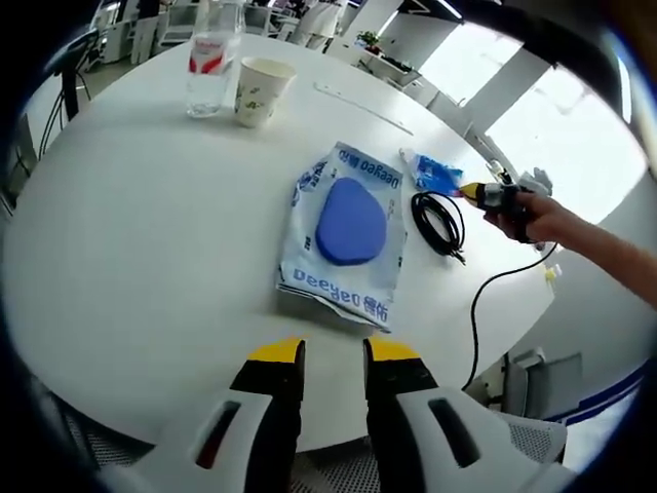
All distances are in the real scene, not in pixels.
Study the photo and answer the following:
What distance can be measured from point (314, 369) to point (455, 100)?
375.6 cm

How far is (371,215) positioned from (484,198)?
23.7cm

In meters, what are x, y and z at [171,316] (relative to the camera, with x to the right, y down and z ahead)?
(-0.110, 0.049, 0.110)

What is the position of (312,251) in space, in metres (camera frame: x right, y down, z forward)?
(-0.019, 0.005, 0.182)

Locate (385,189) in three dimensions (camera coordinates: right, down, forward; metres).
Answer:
(0.065, -0.072, 0.269)

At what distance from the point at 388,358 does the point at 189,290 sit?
0.133 meters

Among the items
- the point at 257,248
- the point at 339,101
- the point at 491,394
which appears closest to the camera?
the point at 257,248

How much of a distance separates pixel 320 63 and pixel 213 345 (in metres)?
0.823

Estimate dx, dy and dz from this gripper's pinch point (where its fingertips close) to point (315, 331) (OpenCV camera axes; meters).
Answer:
(-0.012, 0.015, 0.031)

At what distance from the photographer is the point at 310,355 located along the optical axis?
0.472 feet

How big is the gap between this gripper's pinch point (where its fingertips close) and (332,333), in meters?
0.041

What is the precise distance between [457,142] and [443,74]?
10.448 ft

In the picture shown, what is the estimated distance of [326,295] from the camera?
0.494 ft

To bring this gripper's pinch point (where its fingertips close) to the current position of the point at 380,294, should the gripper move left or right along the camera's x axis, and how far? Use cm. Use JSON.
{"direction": "right", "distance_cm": 4.4}

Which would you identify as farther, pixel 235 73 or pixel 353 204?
pixel 235 73

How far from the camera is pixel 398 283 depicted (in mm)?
218

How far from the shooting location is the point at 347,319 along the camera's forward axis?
6.78 inches

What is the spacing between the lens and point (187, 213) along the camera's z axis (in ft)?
0.483

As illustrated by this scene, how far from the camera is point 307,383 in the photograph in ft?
0.433

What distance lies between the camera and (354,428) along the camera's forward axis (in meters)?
0.125

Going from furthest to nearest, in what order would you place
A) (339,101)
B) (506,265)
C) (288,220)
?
(506,265) → (339,101) → (288,220)

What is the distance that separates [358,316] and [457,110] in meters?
1.908

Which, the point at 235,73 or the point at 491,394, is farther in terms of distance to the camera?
the point at 491,394

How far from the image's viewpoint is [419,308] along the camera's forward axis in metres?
0.215

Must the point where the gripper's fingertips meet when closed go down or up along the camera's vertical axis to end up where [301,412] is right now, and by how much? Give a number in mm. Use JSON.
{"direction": "down", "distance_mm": 68}

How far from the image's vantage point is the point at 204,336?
116 mm

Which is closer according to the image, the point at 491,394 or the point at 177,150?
the point at 177,150
